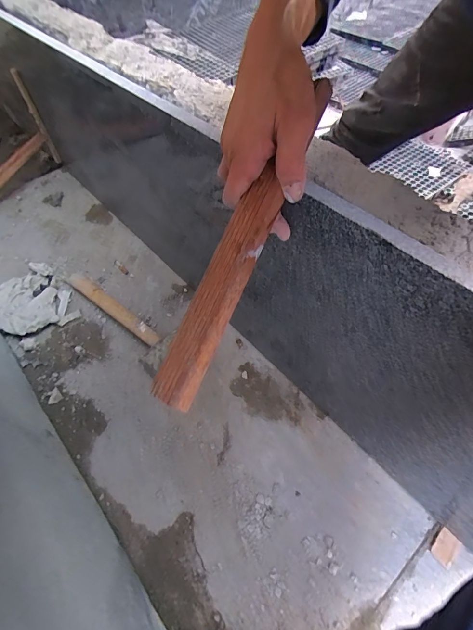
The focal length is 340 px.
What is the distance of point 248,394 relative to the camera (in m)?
0.624

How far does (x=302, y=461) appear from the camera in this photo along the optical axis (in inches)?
21.92

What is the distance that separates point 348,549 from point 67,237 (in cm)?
89.3

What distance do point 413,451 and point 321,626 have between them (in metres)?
0.261

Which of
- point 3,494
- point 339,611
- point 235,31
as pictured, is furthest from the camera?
point 235,31

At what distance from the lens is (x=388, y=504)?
52.0 cm

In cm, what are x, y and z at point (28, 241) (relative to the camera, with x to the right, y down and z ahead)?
(-53.0, -18.7, 86.0)

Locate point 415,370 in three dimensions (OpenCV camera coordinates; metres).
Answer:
(0.182, 0.056, 0.343)

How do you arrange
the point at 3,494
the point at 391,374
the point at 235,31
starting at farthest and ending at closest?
the point at 235,31, the point at 391,374, the point at 3,494

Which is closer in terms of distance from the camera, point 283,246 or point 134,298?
point 283,246

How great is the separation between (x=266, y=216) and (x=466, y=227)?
22.0 cm

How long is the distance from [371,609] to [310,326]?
0.391 meters

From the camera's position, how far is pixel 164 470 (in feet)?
1.812

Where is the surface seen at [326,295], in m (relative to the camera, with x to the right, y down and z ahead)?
(0.103, -0.023, 0.385)

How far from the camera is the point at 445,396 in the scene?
0.331 m

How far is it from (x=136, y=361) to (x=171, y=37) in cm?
135.0

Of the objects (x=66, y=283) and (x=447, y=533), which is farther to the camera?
(x=66, y=283)

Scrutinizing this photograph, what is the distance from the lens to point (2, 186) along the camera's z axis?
96.3 cm

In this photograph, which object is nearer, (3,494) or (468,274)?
(468,274)

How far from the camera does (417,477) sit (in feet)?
1.553

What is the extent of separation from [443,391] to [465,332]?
0.280ft

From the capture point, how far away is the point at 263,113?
268mm

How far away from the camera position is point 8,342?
69.7cm
